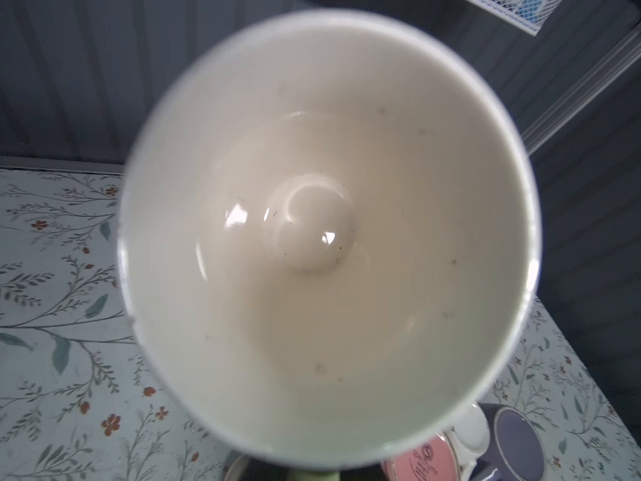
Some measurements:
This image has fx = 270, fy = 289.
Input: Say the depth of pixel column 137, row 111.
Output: 39.6 cm
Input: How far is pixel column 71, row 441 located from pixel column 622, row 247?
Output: 91.1 cm
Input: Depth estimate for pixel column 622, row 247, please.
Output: 55.7 cm
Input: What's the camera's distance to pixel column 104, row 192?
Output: 39.3 cm
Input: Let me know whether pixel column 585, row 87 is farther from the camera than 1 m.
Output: Nope
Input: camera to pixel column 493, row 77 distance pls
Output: 52.1 cm
